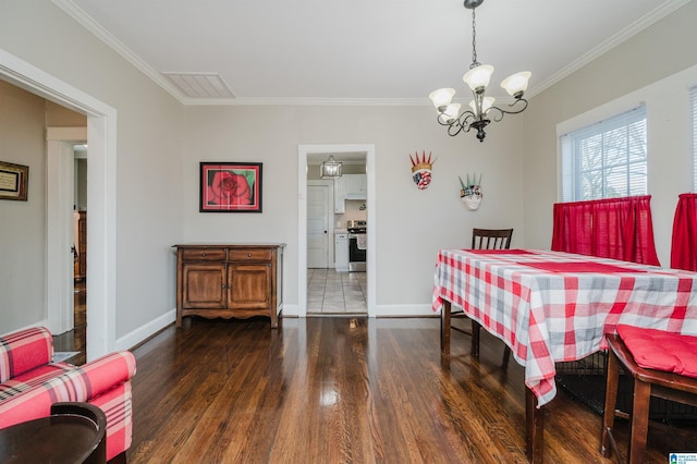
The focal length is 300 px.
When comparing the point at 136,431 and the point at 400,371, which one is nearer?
the point at 136,431

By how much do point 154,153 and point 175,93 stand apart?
81 centimetres

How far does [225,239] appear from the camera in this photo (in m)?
3.52

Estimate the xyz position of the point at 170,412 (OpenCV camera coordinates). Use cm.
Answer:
(-101, 102, 170)

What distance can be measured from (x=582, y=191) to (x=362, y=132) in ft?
7.55

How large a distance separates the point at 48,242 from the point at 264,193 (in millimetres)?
2094

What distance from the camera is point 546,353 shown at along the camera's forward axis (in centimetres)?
124

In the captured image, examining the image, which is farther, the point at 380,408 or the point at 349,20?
the point at 349,20

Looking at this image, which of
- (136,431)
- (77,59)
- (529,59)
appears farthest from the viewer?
(529,59)

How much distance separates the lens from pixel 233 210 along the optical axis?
3.52 m

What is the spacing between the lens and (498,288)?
1.56m

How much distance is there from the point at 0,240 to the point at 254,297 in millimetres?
2199

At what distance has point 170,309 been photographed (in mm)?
3240

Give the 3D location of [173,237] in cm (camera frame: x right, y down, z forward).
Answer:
(-194, 7, 331)

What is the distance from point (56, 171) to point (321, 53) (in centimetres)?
281

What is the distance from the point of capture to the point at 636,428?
45.4 inches

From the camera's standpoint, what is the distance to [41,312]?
289cm

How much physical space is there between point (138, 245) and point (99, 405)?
2.00 m

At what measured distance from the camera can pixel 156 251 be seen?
300cm

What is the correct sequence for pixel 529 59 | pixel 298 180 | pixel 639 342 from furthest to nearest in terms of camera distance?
pixel 298 180 → pixel 529 59 → pixel 639 342

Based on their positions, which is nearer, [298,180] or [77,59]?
[77,59]

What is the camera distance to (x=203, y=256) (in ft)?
10.2

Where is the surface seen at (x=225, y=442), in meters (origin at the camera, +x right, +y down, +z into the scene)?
(-0.60, 1.03, 1.46)
